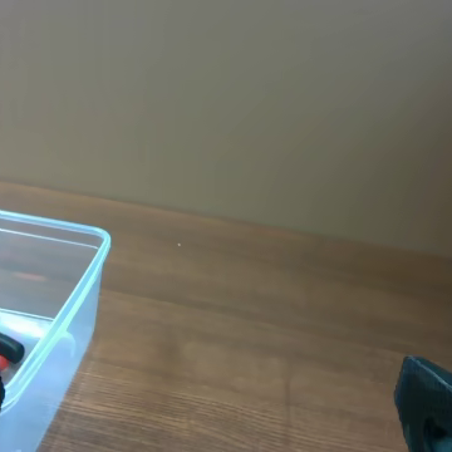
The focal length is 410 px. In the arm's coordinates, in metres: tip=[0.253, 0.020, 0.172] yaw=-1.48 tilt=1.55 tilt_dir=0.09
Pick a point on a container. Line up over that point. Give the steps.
Container: pixel (5, 265)
Going straight down, the gripper lands: below the picture
Offset right in the picture ~ -0.156 m
Offset up in the picture ~ 0.242 m
Picture right, in the arm's axes = (cos(yaw), sin(yaw)) = (cos(-1.48), sin(-1.48)) = (0.091, -0.996)
Picture up, in the arm's axes = (-sin(yaw), cos(yaw)) = (0.996, 0.091)
Move = offset right * picture right + offset up * picture up = -0.156 * (0.091, -0.996) + 0.242 * (0.996, 0.091) = (0.227, 0.177) m
Goal = tip + move = (0.253, 0.020) + (0.227, 0.177) = (0.480, 0.197) m
Length of the move = sqrt(0.227**2 + 0.177**2) = 0.288 m
Lined up before moving (within 0.02 m)? 0.288 >= 0.02, so no
